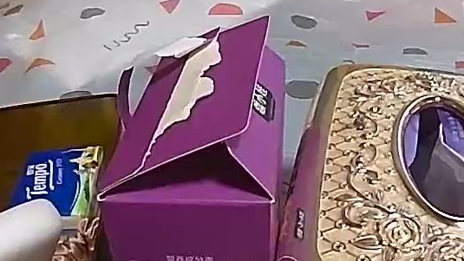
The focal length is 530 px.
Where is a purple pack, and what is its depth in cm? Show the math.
Pixel: (191, 180)
Opposite edges: (99, 193), (276, 202)
Size in the image = sqrt((276 - 99)^2 + (202 - 193)^2) = 177 px
Physical size: about 6.0 cm
Distance from the camera = focal length * physical size / size in the image = 530 * 6.0 / 177 = 18.0 cm
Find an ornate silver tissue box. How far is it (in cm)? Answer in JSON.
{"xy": [432, 224], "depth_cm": 18.3}
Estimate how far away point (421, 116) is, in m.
0.241
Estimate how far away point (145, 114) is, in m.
0.195
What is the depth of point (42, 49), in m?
0.499
